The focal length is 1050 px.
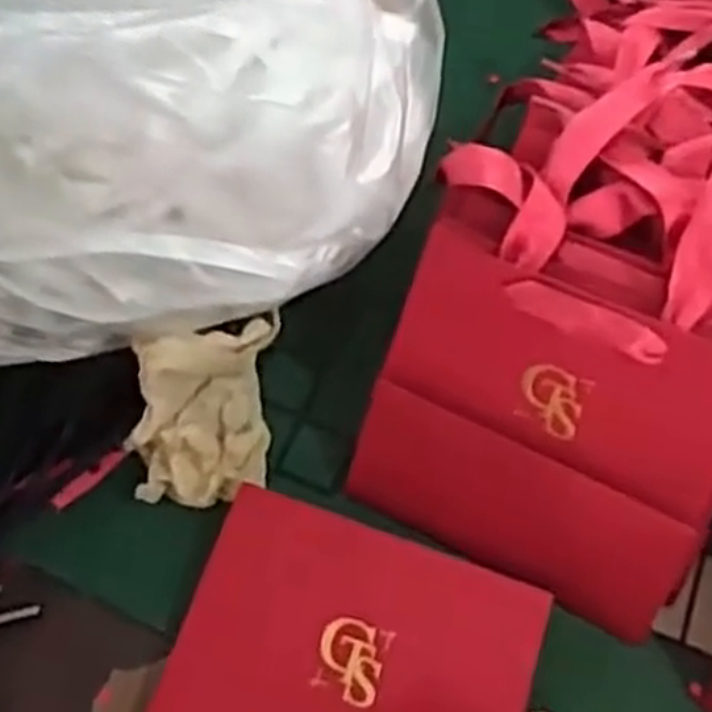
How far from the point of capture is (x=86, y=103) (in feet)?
1.113

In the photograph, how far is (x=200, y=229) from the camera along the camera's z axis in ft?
1.343

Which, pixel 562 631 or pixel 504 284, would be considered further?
pixel 562 631

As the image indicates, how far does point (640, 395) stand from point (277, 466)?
0.563 ft

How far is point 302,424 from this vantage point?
50.8 centimetres

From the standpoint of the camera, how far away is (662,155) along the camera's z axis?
17.48 inches

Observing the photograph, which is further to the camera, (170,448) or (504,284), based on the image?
(170,448)

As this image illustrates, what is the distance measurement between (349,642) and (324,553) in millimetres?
36

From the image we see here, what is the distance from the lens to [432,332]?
0.446m

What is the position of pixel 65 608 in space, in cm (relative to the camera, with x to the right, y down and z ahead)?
(-12.8, 10.8, 48.1)

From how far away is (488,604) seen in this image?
45.4cm

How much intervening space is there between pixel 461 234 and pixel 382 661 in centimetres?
17.4

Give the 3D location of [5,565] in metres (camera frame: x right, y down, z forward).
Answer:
(-0.155, 0.091, 0.483)

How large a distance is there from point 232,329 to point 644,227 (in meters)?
0.181

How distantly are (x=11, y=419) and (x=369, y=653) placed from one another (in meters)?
0.189

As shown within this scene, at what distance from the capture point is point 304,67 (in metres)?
0.398

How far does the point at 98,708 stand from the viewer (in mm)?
465

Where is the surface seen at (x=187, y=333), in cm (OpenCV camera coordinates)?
(-7.3, -1.1, 45.5)

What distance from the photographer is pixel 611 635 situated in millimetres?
464

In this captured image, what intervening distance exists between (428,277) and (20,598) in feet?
0.751
